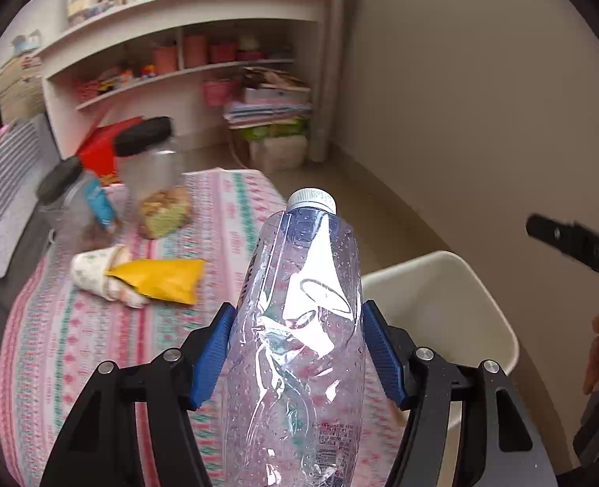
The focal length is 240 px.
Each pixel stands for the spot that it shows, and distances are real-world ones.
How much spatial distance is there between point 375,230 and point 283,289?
71.5cm

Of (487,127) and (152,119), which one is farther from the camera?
(487,127)

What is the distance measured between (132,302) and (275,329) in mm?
252

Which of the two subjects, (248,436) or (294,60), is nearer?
(248,436)

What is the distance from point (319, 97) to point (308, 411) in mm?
944

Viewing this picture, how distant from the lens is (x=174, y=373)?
6.3 cm

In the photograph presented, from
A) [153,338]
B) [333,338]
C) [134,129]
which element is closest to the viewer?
[333,338]

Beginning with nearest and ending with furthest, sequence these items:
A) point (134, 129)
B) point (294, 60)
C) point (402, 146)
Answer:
point (134, 129) < point (402, 146) < point (294, 60)

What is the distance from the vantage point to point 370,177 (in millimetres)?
860

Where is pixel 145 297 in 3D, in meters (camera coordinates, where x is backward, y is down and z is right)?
(-0.252, 0.066, -0.191)

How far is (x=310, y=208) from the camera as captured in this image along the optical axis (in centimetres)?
13.8

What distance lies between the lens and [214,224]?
0.360 metres

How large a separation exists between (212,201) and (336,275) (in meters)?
0.343

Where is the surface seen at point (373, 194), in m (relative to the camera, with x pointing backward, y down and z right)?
(-0.867, -0.183, 0.278)

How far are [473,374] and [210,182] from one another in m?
0.470

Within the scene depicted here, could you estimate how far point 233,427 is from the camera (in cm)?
7.0

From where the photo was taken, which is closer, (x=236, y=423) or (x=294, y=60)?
(x=236, y=423)

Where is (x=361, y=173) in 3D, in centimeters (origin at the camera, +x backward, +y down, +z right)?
(-89.8, -27.3, 24.2)

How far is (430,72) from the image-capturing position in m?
0.473

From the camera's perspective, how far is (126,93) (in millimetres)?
752

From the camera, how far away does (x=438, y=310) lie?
38.4cm

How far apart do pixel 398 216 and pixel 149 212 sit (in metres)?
0.731

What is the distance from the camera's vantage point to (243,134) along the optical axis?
0.841 meters
